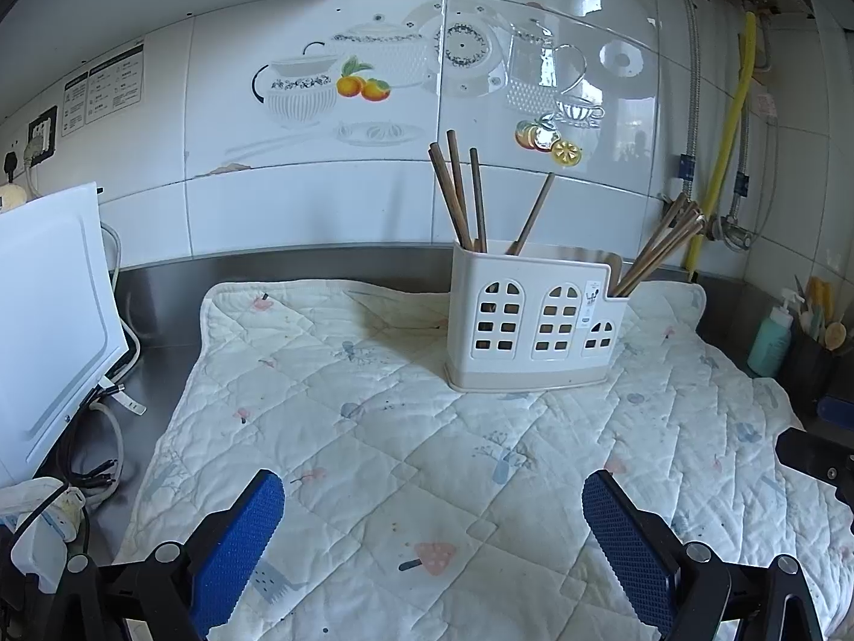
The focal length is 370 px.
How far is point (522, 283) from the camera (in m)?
0.32
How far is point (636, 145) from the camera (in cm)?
41.6
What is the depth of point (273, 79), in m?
0.32
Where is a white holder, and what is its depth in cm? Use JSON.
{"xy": [535, 322], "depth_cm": 34.7}
